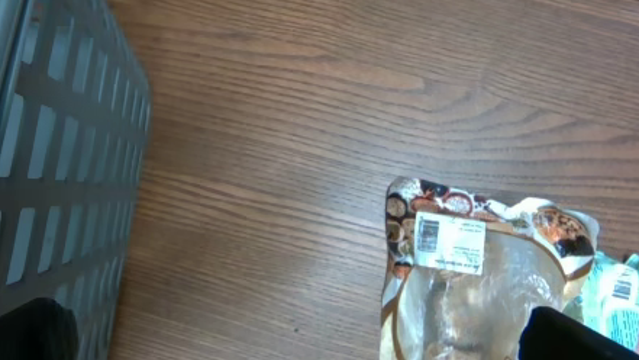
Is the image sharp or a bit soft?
A bit soft

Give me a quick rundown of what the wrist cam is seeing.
A wood-grain surface with a grey slotted plastic basket along the left side. At the lower right there's a clear-windowed plastic package with a brown and white printed border and a white barcode label, plus part of a teal package at the right edge. Black gripper tips show at the bottom corners.

What's the distance from my viewpoint to point <206, 347>? (Unit: inches) Tell me briefly.
About 14.5 inches.

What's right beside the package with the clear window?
A teal and white package

What's the range from the camera to the brown bag at <455, 237>? (Unit: inches) Tell me briefly.
Its depth is about 13.6 inches.

